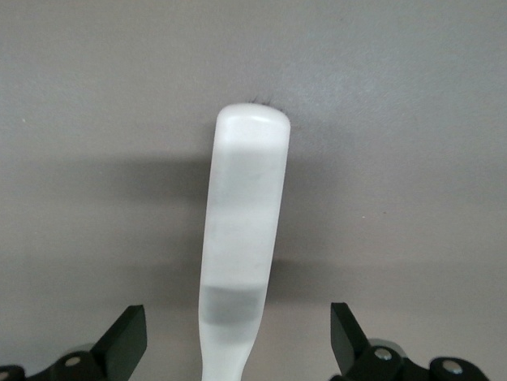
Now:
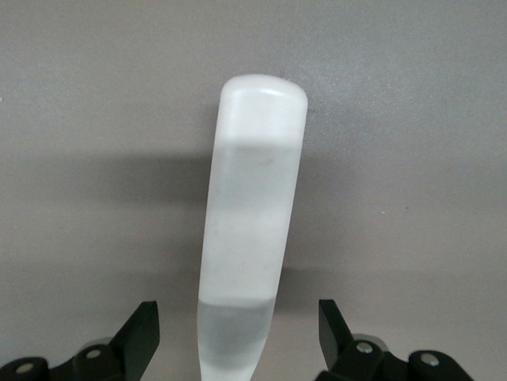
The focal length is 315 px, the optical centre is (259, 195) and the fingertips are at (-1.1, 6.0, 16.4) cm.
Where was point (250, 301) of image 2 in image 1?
[244, 290]
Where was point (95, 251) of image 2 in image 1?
[104, 245]
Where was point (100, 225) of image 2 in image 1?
[109, 222]
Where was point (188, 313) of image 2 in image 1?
[190, 302]
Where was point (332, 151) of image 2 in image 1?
[317, 163]
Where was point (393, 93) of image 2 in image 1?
[369, 111]
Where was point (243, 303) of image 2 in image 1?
[238, 291]
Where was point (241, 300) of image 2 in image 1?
[236, 289]
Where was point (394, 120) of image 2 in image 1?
[371, 135]
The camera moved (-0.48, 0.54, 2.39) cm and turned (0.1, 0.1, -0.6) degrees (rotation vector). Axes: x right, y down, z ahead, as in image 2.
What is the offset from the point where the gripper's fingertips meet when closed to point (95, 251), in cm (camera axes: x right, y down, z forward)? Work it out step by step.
Match in image 1: (104, 245)
Lens distortion: small
Corrected for the turn = (104, 245) rotated by (-0.1, -0.1, 0.6) degrees = (103, 244)
Shift in x = 103 - 95 = 8 px, too small to triangulate
Depth by eye ≈ 20.2 cm
Right of the camera = (x - centre x) · depth / focal length = (95 - 259) · 20.2 / 315 = -10.5 cm
Down from the camera = (y - centre y) · depth / focal length = (251 - 195) · 20.2 / 315 = 3.6 cm
From the fingertips = (right, down, depth) - fingertips = (-10.5, 3.6, 20.2) - (-1.1, 6.0, 16.4) = (-9.4, -2.4, 3.8) cm
Between the fingers? no
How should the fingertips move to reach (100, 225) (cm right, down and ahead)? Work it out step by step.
Match in image 1: (109, 222)
Lens distortion: small
Corrected for the turn = (109, 222) rotated by (-0.1, -0.1, 0.6) degrees = (108, 221)
Shift in x = 108 - 100 = 8 px, too small to triangulate
Depth by eye ≈ 19.8 cm
Right of the camera = (x - centre x) · depth / focal length = (100 - 259) · 19.8 / 315 = -10.0 cm
Down from the camera = (y - centre y) · depth / focal length = (225 - 195) · 19.8 / 315 = 1.9 cm
From the fingertips = (right, down, depth) - fingertips = (-10.0, 1.9, 19.8) - (-1.1, 6.0, 16.4) = (-8.9, -4.1, 3.4) cm
Between the fingers? no
